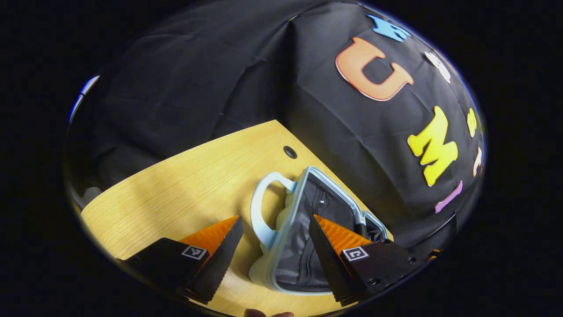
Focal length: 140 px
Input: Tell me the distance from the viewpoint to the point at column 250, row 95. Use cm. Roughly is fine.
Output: 44 cm
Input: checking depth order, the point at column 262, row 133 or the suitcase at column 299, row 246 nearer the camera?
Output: the suitcase at column 299, row 246
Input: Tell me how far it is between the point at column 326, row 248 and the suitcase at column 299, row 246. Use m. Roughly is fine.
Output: 0.10 m
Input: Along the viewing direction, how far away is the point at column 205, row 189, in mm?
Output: 168 mm
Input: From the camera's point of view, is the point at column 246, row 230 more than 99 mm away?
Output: yep
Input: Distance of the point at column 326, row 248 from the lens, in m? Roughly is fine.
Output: 0.08 m
